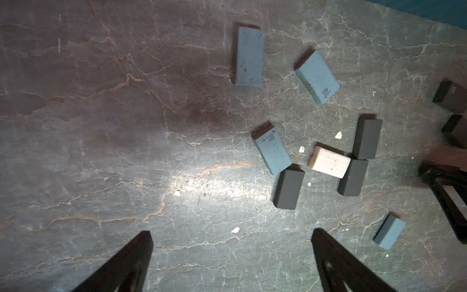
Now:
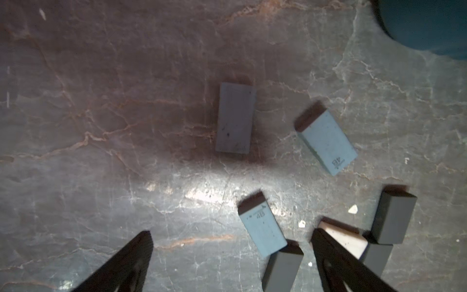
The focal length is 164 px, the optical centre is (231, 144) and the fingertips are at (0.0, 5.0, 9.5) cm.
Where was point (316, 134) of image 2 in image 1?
[310, 69]
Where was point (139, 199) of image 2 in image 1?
[173, 133]
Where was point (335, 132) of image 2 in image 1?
[323, 67]
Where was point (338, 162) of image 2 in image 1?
[326, 92]
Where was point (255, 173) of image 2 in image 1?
[265, 106]
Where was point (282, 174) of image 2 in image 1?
[285, 107]
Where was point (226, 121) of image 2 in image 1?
[243, 59]
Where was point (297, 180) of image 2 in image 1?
[296, 112]
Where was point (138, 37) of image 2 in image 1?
out of view
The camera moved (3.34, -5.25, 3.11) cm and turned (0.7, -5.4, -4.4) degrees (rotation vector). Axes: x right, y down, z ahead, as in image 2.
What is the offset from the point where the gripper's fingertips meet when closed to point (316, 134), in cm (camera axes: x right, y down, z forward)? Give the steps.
Match in image 1: (310, 69)
Lens distortion: small, but non-square pixels can throw off triangulation
Depth by eye ≈ 12.1 cm
Right of the camera = (x − centre x) × depth ÷ focal length = (316 − 231) × 12.1 ÷ 164 = 6.3 cm
Down from the camera = (y − centre y) × depth ÷ focal length = (134 − 144) × 12.1 ÷ 164 = -0.7 cm
From the fingertips = (right, down, depth) − fingertips = (6.3, -0.7, 12.1) − (0.0, 5.0, 9.5) = (6.3, -5.7, 2.6) cm
Is that point where the fingertips would close? no
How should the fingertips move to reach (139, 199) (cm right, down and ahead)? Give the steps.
Match in image 1: (173, 133)
Lens distortion: small
Without the rotation = (173, 133) rotated by (-0.7, 5.4, 4.4) degrees = (191, 132)
Disparity in y = 132 − 199 = -67 px
Pixels from centre = 132 − 144 = -12 px
Depth = (focal length × move down − pixels from centre × move ahead) ÷ disparity = (164 × (-5.25) − (-12) × 3.11) ÷ (-67) = (-861 − (-37.32)) ÷ (-67) = -823.68 ÷ (-67) = 12.3 cm
Right of the camera ≈ -6.9 cm
Down from the camera ≈ 3.9 cm
From the fingertips = (right, down, depth) − fingertips = (-6.9, 3.9, 12.3) − (0.0, 5.0, 9.5) = (-6.9, -1.1, 2.8) cm
Is that point where the fingertips would close? no
